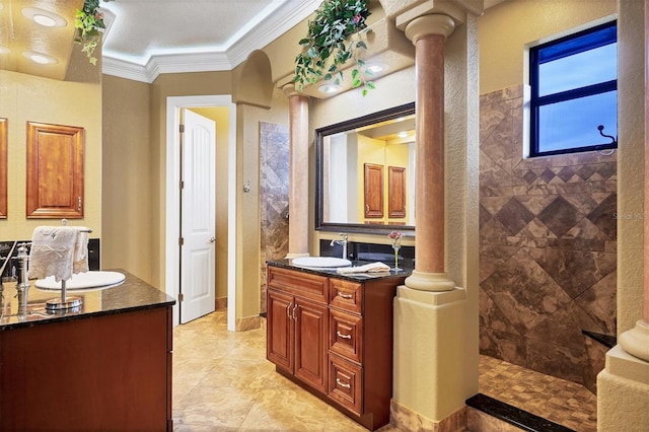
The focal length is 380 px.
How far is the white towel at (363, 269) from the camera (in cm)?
240.0
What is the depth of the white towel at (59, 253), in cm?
151.0
